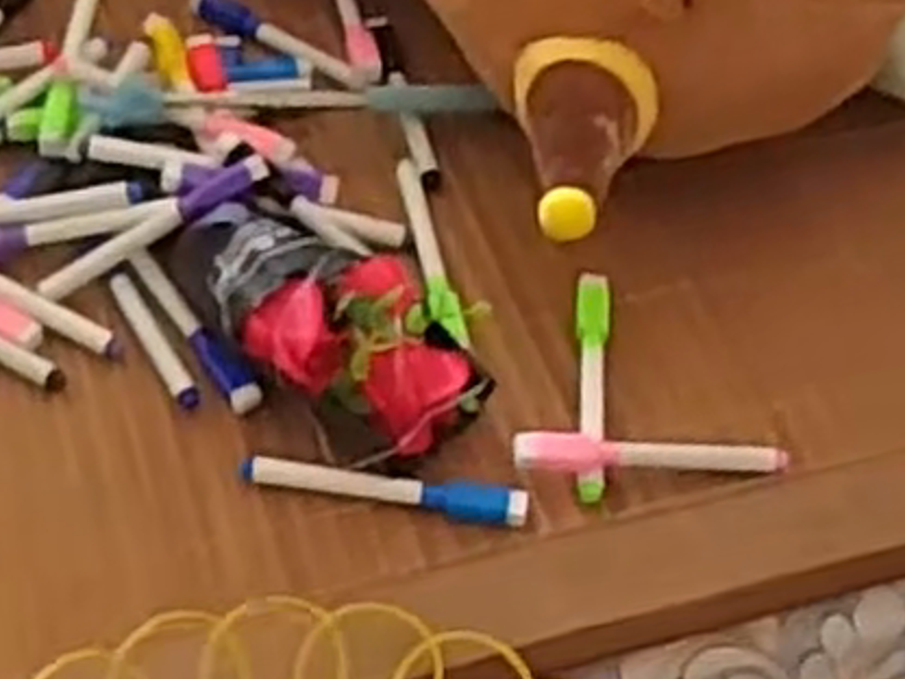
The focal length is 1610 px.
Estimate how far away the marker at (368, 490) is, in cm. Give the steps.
Opposite edges: (239, 473), (529, 511)
True span across the line of sight: about 11.5 cm
Apparent span = sqrt((529 - 239)^2 + (511 - 473)^2) = 292 px
Distance = focal length * true span / apparent span = 1610 * 11.5 / 292 = 63.4 cm
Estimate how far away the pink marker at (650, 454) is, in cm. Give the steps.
Opposite edges: (513, 449), (785, 468)
True span across the line of sight: about 10.9 cm
Apparent span = sqrt((785 - 513)^2 + (468 - 449)^2) = 273 px
Distance = focal length * true span / apparent span = 1610 * 10.9 / 273 = 64.3 cm
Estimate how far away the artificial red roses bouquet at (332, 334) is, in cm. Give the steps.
Opposite edges: (225, 205), (450, 437)
True span across the line of sight: about 13.2 cm
Apparent span = sqrt((450 - 225)^2 + (437 - 205)^2) = 323 px
Distance = focal length * true span / apparent span = 1610 * 13.2 / 323 = 65.8 cm
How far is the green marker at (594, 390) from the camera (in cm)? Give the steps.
Opposite edges: (593, 273), (593, 506)
True span across the line of sight: about 9.7 cm
Apparent span = 506 - 273 = 233 px
Distance = focal length * true span / apparent span = 1610 * 9.7 / 233 = 67.0 cm
